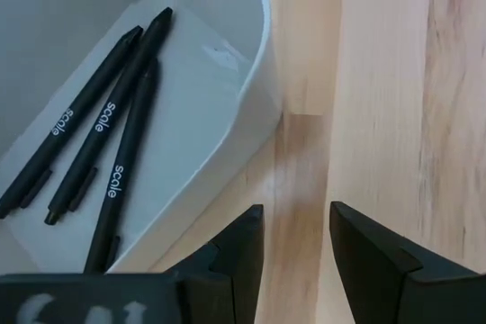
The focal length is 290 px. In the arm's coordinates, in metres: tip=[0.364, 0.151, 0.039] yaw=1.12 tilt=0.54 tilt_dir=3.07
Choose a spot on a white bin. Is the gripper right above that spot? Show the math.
White bin: at (48, 39)
Going straight down, the gripper lands at: (305, 214)
Gap right in the picture ≈ -0.130 m
Gap up in the picture ≈ 0.092 m
Picture right, in the arm's axes = (cos(yaw), sin(yaw)) = (cos(1.12), sin(1.12)) = (0.436, 0.900)
Picture up, in the arm's axes = (-sin(yaw), cos(yaw)) = (-0.900, 0.436)
Move = gap right × picture right + gap up × picture up = -0.130 × (0.436, 0.900) + 0.092 × (-0.900, 0.436) = (-0.139, -0.077) m
New position = tip + move = (0.364, 0.151) + (-0.139, -0.077) = (0.225, 0.074) m
Distance to move = √((-0.139)² + (-0.077)²) = 0.159 m
Lined up (within 0.02 m)? 0.159 ≥ 0.02, so no
